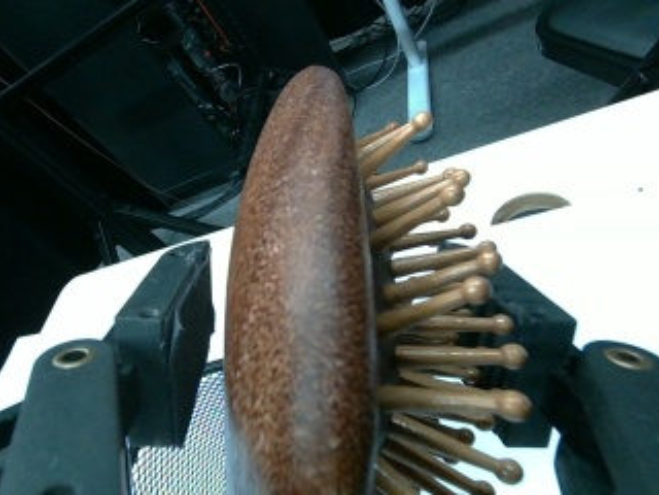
Operator: depth from camera for the spot at (233, 38)
Answer in feet.
Robot: It's roughly 5.8 ft from the lens.
Operator: camera to the spot at (618, 291) longer than camera to the spot at (116, 104)?
Robot: No.
Operator: Farther one, the spot at (295, 27) or the spot at (91, 38)?
Robot: The spot at (295, 27), I'd say.
